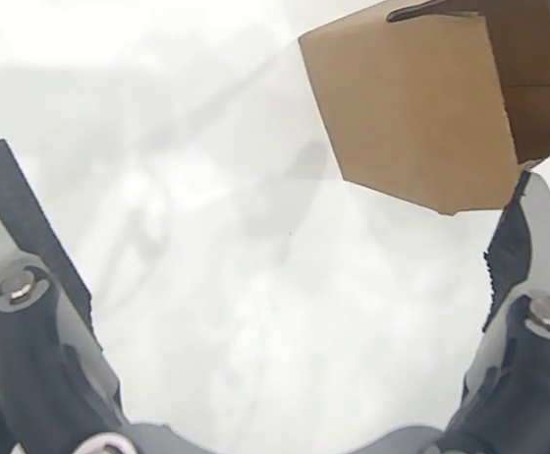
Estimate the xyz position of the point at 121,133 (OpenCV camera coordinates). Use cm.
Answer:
(-6.7, -4.1, 20.2)

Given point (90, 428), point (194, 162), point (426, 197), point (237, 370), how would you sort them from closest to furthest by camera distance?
point (90, 428) → point (426, 197) → point (194, 162) → point (237, 370)

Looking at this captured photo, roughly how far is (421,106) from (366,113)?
3.8 cm

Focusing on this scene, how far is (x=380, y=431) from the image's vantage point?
307 mm

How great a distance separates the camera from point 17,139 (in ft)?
0.614

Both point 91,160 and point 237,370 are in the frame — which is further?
point 237,370

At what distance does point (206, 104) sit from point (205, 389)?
0.467ft

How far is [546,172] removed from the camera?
0.315 metres

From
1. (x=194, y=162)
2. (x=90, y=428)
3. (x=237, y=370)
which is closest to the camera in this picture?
(x=90, y=428)

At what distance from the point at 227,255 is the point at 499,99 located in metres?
0.145

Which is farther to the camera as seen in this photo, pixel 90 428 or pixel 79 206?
pixel 79 206

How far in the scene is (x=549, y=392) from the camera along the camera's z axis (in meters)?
0.076

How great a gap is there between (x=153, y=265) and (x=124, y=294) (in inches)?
0.71

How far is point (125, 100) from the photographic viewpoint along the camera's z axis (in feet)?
0.654

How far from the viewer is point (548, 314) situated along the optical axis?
8.6 cm

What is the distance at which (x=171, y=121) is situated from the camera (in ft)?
0.686

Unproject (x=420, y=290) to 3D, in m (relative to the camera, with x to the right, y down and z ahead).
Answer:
(0.089, 0.038, 0.293)

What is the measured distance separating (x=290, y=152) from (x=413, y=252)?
0.103 m

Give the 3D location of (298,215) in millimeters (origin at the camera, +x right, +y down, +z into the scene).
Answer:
(12, -6, 246)

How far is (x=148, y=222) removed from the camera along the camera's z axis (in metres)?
0.217

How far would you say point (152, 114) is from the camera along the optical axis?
0.205 m

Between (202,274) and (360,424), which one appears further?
(360,424)

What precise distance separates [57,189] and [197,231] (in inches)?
2.55
